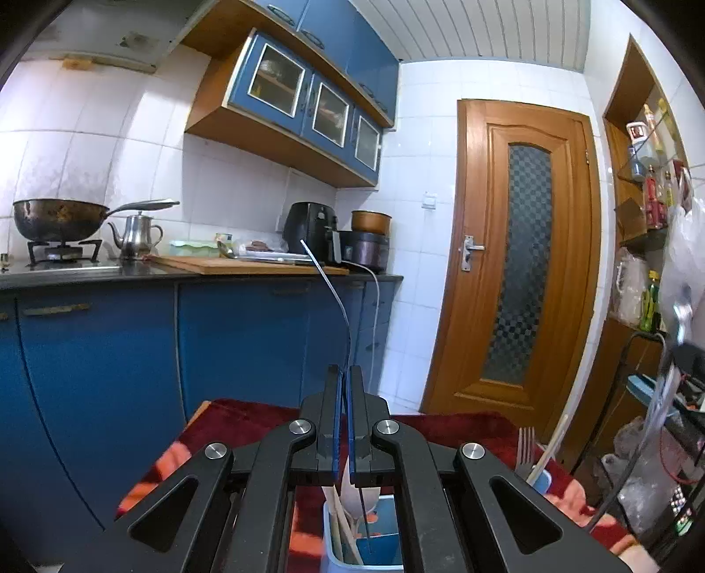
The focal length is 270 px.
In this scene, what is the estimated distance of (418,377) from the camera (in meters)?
1.540

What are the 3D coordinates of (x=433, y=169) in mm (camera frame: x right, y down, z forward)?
(499, -759, 1383)

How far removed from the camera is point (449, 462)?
0.214 ft

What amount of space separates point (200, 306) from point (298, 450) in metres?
0.586

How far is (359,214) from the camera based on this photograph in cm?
140.7

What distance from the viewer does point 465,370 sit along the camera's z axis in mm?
1311

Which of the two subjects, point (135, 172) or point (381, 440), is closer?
point (381, 440)

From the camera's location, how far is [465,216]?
124.3 centimetres

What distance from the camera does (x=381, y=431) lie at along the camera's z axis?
77 millimetres

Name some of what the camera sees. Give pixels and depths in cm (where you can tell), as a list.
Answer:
- wok (60, 219)
- pale spoon (351, 502): 14.1 cm
- blue holder (384, 547)
- red cloth (247, 419): 36.7 cm
- worktop (132, 270)
- chopping board (247, 266): 62.4 cm

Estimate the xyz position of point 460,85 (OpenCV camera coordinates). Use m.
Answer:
(0.714, -1.358, 1.195)

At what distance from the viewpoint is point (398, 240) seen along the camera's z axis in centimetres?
153.9

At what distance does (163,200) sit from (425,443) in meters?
0.759

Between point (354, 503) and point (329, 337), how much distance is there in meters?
0.923

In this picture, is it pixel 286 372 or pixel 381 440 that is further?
pixel 286 372

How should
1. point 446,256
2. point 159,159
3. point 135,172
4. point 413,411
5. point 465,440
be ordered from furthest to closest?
point 413,411 → point 446,256 → point 159,159 → point 135,172 → point 465,440

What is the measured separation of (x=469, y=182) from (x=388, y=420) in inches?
56.81

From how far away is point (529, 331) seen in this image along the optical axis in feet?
3.809
